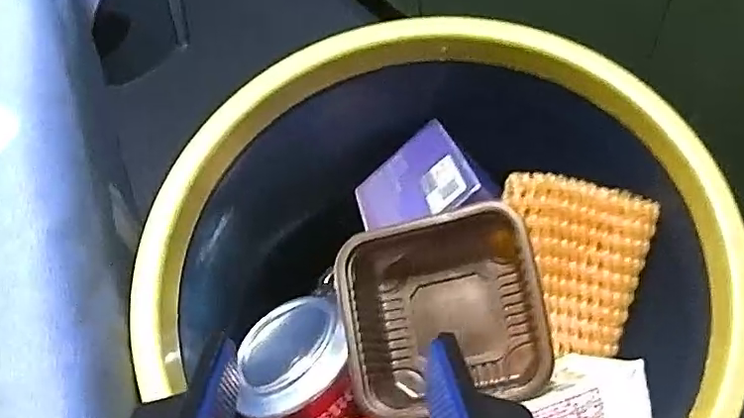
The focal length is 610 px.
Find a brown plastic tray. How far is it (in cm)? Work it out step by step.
Location: (459, 270)
Opposite edges: (347, 334), (540, 291)
Span in the image = √((540 - 347)² + (334 - 291)²) = 198 px
True span ≈ 6.6 cm
Distance from the camera = focal length · true span / span in the image = 610 · 6.6 / 198 = 20.3 cm
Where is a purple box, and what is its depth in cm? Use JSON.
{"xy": [431, 176], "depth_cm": 25.6}
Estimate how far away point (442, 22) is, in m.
0.254
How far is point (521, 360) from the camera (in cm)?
19.2
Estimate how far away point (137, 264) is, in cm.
21.9
